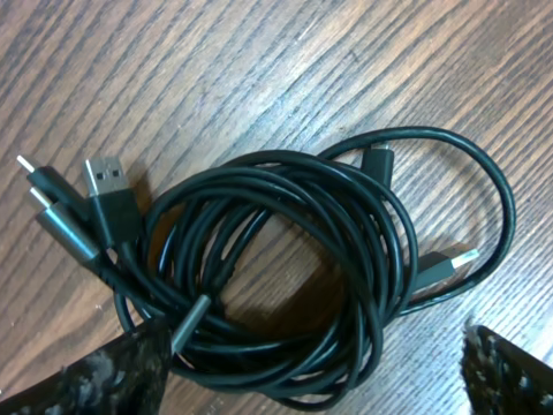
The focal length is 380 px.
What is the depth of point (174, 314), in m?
0.14
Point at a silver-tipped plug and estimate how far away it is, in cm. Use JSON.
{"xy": [448, 264], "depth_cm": 15.1}
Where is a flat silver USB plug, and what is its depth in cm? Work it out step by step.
Position in the image: (107, 182)
Edges: (108, 156), (118, 248)
Span in the image = sqrt((118 - 108)**2 + (248 - 156)**2) = 93 px
Actual span ~ 3.2 cm
Distance from the camera = focal length * actual span / span in the image = 380 * 3.2 / 93 = 13.1 cm
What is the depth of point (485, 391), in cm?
8.4
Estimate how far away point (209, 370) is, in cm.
14.2
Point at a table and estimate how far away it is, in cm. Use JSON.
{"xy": [552, 69], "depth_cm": 16.4}
